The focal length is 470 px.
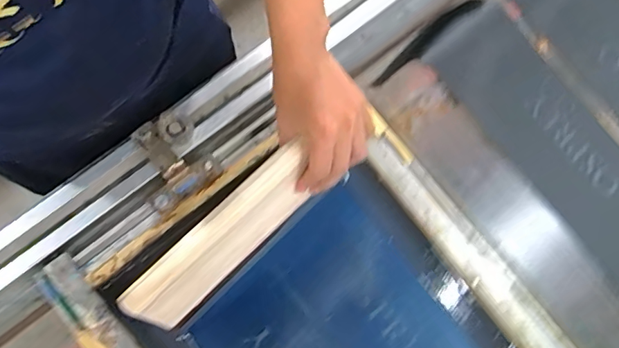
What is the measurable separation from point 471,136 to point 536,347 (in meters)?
0.247

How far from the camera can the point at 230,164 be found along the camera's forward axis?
526mm

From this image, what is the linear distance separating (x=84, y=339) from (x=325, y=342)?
0.817ft

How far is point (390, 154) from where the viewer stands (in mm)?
544

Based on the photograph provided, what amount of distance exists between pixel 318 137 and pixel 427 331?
26.4 centimetres

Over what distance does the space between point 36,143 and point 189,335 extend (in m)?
0.249

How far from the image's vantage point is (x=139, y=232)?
1.656ft

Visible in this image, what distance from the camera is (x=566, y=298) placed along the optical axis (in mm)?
553

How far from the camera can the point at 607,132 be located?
1.931 feet

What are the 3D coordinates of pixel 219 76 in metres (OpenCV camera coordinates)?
(-0.102, -0.110, 0.535)

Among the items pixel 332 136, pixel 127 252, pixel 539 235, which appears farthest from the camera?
pixel 539 235

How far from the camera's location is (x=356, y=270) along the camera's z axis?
54.2 cm

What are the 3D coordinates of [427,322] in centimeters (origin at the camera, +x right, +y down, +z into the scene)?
(13.2, 16.5, 53.3)

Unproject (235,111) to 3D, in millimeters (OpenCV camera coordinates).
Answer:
(-85, -72, 541)

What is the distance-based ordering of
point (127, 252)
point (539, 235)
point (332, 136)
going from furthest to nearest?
1. point (539, 235)
2. point (127, 252)
3. point (332, 136)

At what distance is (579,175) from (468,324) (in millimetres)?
229

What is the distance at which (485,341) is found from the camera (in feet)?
1.755

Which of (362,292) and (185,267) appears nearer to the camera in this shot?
(185,267)

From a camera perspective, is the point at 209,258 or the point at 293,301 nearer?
the point at 209,258

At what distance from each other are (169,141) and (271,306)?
0.699 ft

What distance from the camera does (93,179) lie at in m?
0.520

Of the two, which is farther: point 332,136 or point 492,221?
point 492,221

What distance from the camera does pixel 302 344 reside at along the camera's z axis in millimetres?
519
